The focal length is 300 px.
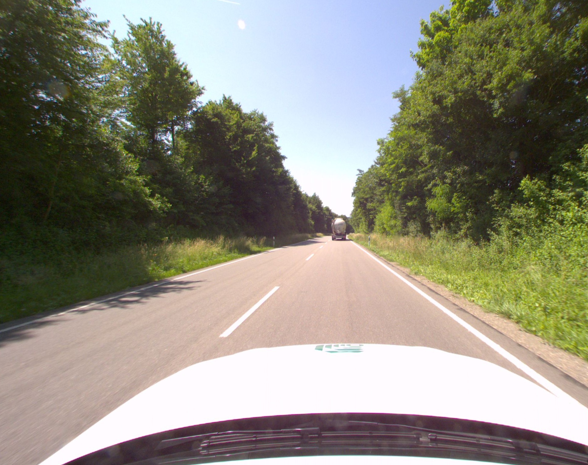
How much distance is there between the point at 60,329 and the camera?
18.2 ft

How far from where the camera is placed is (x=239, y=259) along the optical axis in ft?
56.7

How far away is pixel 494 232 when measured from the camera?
1307 centimetres

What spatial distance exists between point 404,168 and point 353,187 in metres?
38.7

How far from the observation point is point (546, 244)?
7.35m

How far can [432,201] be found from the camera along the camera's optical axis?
18722 mm

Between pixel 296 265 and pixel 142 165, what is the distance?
1455 centimetres

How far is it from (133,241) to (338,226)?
122ft

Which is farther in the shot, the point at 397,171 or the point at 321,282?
the point at 397,171

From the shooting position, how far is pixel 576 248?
6.81 metres

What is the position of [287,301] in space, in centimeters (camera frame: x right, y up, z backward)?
(-9, -148, -663)

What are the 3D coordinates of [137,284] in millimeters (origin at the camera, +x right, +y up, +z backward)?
(-4694, -1561, -10032)

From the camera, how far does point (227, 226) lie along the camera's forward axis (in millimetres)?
32573

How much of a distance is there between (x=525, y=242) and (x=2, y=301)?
46.6 ft

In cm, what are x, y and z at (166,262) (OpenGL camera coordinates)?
(-523, -125, -1359)

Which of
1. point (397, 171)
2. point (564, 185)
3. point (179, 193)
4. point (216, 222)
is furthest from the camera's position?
point (216, 222)

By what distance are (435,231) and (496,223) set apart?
8.98 meters

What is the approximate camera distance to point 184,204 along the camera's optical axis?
2605 cm

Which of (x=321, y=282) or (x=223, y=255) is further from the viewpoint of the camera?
(x=223, y=255)

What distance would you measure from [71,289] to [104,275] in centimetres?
154

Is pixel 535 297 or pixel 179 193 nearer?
pixel 535 297

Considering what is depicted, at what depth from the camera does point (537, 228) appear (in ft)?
31.5

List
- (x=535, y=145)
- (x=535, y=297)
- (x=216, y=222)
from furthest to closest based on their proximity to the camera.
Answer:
(x=216, y=222), (x=535, y=145), (x=535, y=297)
